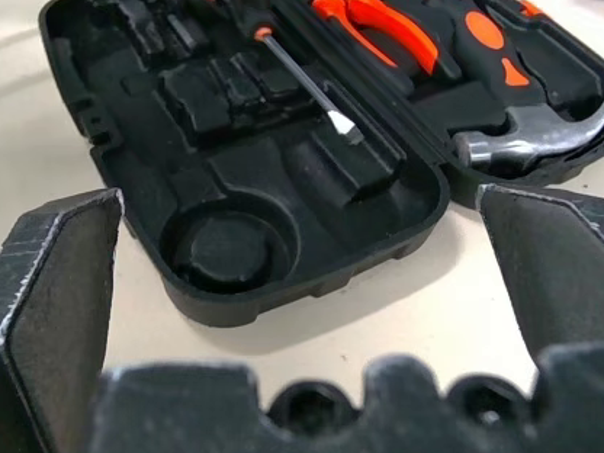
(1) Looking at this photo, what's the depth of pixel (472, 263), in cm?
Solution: I'd say 25.8 centimeters.
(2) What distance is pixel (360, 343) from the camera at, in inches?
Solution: 9.1 inches.
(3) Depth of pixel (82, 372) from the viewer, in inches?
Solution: Looks like 2.9 inches.
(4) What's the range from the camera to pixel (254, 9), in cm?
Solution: Estimated at 30.4 centimeters.
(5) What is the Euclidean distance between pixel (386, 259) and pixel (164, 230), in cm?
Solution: That's roughly 9.4 centimeters.
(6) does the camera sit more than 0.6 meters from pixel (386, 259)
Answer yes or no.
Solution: no
